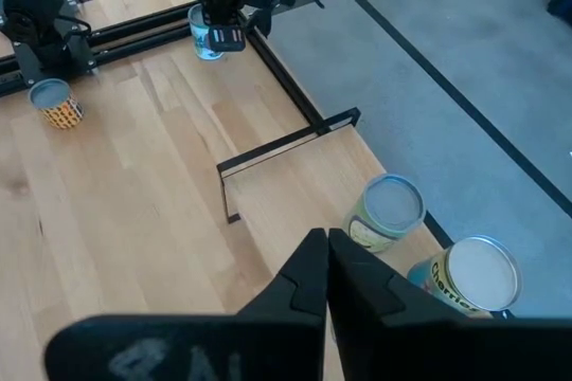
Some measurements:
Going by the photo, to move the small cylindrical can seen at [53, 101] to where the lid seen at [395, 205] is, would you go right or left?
right

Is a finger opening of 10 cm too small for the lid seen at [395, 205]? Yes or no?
no

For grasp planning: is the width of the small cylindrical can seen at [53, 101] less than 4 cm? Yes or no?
no

